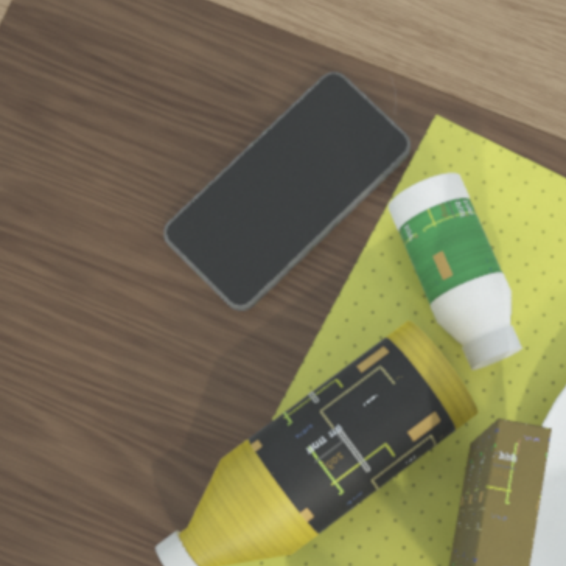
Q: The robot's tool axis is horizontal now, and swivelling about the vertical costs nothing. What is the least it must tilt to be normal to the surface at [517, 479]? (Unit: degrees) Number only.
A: 90
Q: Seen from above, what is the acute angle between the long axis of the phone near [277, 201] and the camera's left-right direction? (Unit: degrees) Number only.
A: 44
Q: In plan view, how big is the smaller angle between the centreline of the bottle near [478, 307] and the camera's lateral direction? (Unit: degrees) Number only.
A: 69
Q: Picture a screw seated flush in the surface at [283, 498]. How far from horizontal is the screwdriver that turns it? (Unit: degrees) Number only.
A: 76
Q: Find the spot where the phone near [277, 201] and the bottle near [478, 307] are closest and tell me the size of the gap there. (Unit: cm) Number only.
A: 2.0
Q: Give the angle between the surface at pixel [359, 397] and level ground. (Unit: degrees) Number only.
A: 20
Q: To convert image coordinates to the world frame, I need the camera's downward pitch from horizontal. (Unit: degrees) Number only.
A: 75
